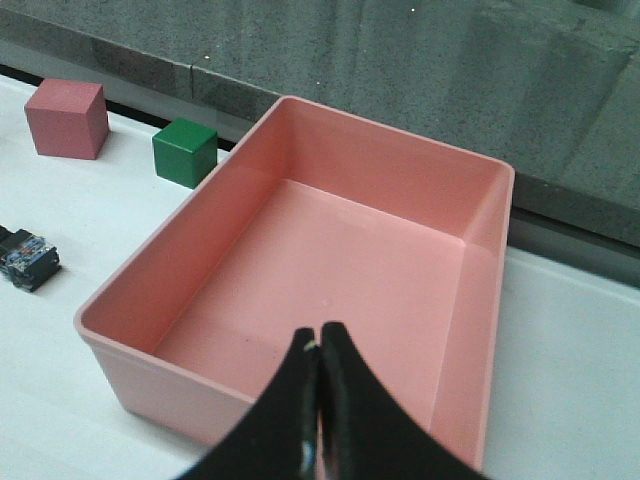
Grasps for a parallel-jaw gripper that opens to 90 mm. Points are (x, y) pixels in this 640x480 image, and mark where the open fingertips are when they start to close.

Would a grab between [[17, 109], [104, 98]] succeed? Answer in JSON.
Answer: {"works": false, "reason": "slips"}

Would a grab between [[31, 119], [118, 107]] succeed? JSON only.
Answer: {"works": false, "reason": "blocked"}

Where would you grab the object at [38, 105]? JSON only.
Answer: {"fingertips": [[24, 130], [110, 110]]}

